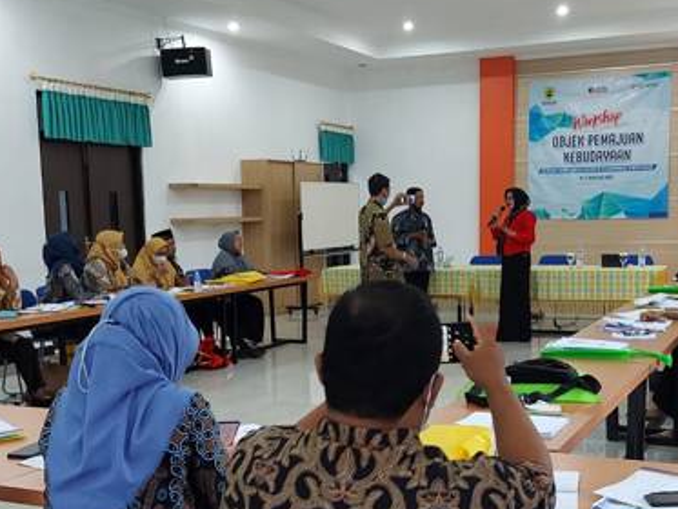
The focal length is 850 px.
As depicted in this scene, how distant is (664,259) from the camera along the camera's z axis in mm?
10782

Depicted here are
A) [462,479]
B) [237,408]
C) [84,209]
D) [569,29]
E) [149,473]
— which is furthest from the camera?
[569,29]

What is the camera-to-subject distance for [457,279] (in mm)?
8858

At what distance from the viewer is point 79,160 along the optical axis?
8510 mm

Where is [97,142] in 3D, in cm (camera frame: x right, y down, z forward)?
(-234, -107, 862)

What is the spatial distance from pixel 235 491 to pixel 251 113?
9.84 m

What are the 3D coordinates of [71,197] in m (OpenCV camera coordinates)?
(-2.53, -0.53, 8.41)

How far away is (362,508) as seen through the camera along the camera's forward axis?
3.83 ft

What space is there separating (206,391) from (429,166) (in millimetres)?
6767

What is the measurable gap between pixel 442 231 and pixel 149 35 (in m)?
4.96

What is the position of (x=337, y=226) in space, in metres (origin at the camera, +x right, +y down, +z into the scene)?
(-0.01, -0.37, 11.75)

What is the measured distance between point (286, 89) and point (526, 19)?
3239 mm

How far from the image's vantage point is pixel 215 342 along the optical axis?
7899 mm

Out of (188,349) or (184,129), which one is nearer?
(188,349)

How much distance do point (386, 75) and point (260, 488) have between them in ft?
38.9

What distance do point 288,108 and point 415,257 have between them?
396cm

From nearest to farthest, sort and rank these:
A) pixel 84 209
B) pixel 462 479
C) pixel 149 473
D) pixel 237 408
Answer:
pixel 462 479, pixel 149 473, pixel 237 408, pixel 84 209

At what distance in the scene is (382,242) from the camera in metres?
8.06

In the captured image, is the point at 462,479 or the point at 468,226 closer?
the point at 462,479

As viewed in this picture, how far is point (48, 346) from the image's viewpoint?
7.56 meters

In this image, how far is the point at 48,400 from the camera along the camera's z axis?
6122 mm

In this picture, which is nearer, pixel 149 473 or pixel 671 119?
pixel 149 473

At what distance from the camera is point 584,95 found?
1121cm
